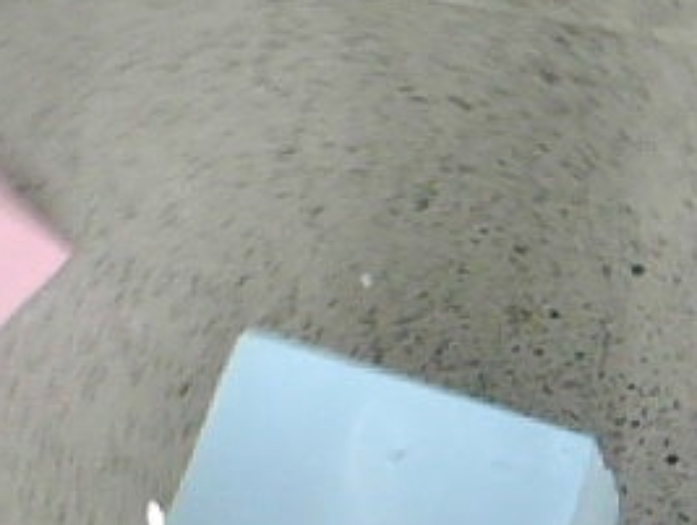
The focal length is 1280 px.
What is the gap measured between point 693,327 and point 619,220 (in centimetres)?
3.3

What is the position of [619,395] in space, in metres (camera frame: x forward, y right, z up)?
(0.302, 0.065, -0.032)

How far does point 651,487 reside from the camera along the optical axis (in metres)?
0.294

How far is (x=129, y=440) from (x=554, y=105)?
0.454 ft

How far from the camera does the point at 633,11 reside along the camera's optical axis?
0.331m

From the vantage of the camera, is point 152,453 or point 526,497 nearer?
point 526,497

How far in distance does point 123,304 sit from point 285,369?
15.0 cm

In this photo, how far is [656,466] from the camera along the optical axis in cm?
29.5

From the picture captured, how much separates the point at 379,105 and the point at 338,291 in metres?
0.052

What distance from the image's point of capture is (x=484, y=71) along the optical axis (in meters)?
0.336

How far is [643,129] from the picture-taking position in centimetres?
32.1

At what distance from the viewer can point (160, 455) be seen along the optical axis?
32.5cm

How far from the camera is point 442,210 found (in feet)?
1.074

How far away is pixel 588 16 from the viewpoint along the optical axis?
1.096 feet

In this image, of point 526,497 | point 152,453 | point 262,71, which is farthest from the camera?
point 262,71

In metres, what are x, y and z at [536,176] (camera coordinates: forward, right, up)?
(0.324, 0.048, 0.022)

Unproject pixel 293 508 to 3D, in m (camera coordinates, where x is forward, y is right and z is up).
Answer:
(0.191, -0.008, -0.037)

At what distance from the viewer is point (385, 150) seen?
33.6 cm

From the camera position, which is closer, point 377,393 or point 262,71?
point 377,393

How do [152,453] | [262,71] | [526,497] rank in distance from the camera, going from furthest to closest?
[262,71]
[152,453]
[526,497]

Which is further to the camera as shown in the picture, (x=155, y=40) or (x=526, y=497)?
(x=155, y=40)

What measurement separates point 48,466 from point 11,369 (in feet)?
0.094

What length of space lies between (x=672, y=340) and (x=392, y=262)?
0.073m
